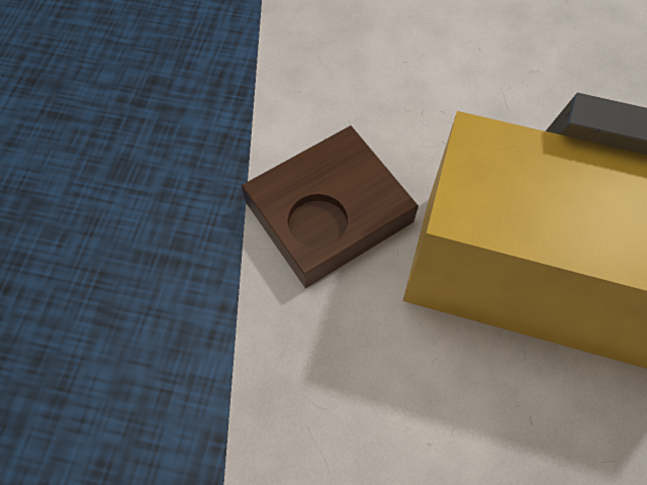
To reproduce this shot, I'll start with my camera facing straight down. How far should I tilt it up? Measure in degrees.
26°
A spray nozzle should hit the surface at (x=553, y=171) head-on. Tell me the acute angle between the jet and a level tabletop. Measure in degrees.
90°
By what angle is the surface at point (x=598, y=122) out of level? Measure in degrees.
18°
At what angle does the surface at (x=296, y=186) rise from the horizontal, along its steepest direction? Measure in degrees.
0°
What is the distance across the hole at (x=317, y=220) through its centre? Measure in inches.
1.1 inches
